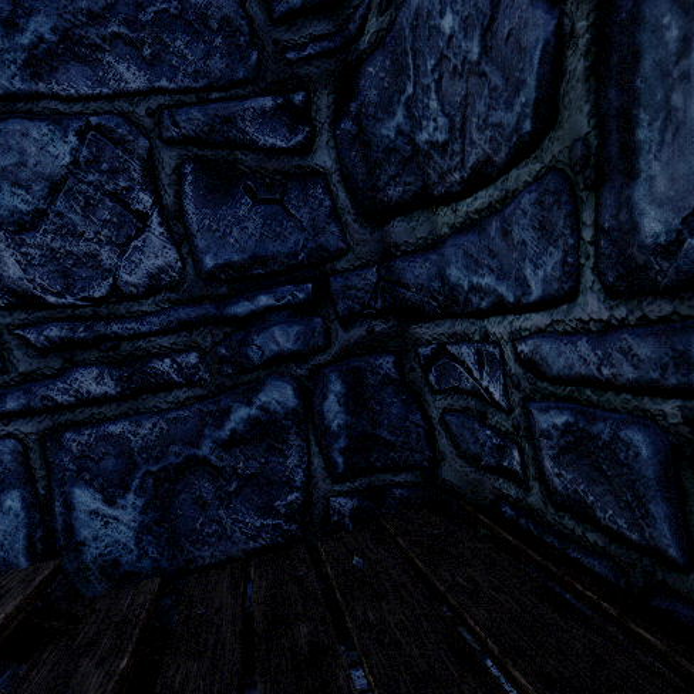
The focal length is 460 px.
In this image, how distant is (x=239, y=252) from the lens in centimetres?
213

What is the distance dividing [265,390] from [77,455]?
84cm

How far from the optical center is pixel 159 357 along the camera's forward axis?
2.04 meters

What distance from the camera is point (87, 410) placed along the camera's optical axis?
1973 mm

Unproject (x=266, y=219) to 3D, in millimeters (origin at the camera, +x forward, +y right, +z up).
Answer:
(2161, -372, 583)

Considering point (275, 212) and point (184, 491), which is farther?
point (275, 212)

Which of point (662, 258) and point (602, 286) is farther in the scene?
point (602, 286)

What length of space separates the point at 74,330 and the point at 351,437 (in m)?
1.32

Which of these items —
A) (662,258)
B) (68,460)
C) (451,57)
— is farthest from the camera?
(68,460)

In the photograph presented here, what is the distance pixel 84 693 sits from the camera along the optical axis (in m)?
1.18

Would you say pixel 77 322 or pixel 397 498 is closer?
pixel 77 322

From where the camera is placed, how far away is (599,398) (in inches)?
45.5

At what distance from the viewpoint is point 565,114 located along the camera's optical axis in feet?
3.60

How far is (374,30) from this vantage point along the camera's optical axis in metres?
1.97

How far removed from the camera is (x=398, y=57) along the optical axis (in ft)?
6.18

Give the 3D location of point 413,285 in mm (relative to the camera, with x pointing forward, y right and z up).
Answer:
(2046, 296, 269)

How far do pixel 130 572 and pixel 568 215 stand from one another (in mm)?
2182

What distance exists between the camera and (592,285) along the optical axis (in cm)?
111

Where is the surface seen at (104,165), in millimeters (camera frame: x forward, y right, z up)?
(2029, -1043, 773)

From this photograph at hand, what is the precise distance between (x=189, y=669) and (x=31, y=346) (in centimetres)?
145

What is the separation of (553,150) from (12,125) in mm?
2103

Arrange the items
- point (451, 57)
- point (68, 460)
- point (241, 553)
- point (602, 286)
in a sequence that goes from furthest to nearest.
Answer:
point (241, 553), point (68, 460), point (451, 57), point (602, 286)

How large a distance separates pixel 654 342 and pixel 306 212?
5.32 ft
